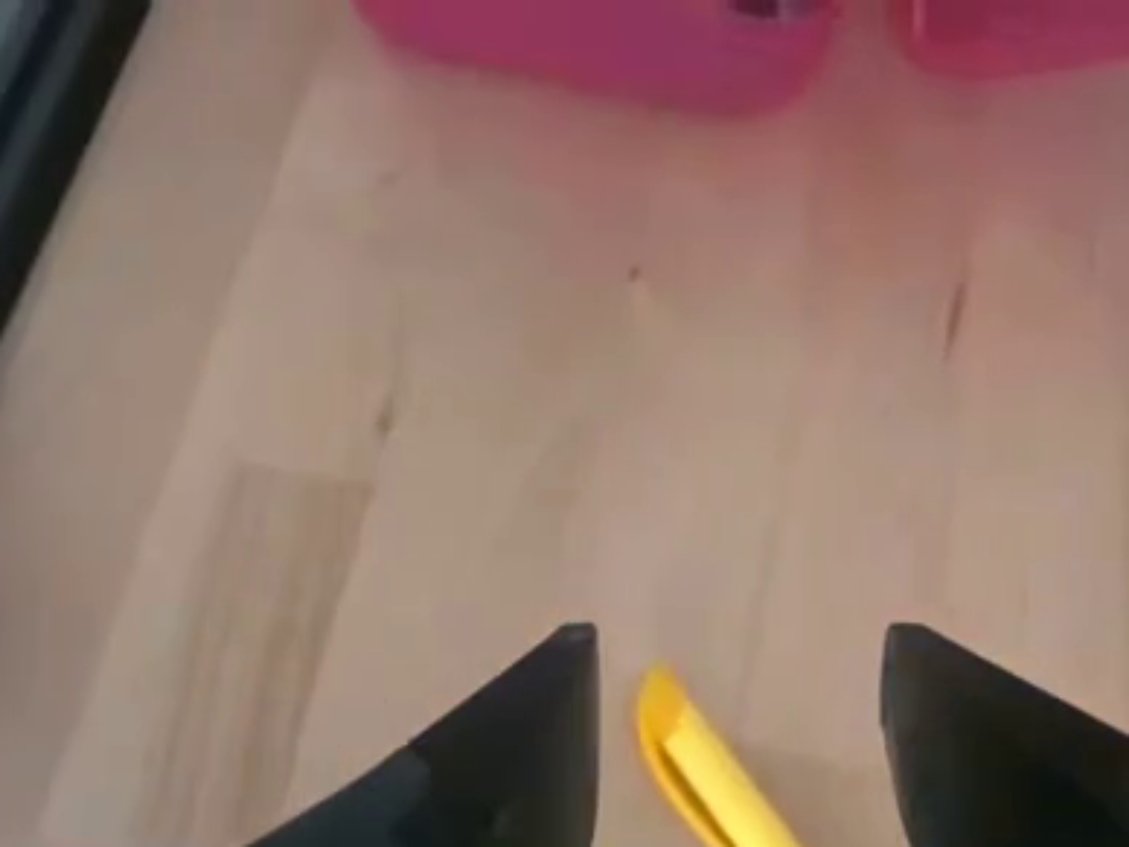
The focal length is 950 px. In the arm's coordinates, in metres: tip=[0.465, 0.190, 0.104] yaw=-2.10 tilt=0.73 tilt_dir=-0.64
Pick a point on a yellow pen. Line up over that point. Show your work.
Yellow pen: at (737, 816)
Going straight down, the gripper lands at: (666, 771)
Gap right in the image: about 0.014 m
Gap up in the image: about -0.009 m
Image right, in the arm's axes = (cos(yaw), sin(yaw)) = (cos(-2.10), sin(-2.10)) = (-0.505, -0.863)
Image up, in the arm's axes = (-sin(yaw), cos(yaw)) = (0.863, -0.505)
Move = gap right * image right + gap up * image up = 0.014 * (-0.505, -0.863) + (-0.009) * (0.863, -0.505) = (-0.015, -0.008) m
Goal = tip + move = (0.465, 0.190) + (-0.015, -0.008) = (0.450, 0.182) m
Distance to move = sqrt((-0.015)^2 + (-0.008)^2) = 0.017 m
Lined up to begin with (within 0.02 m)? 0.017 < 0.02, so yes
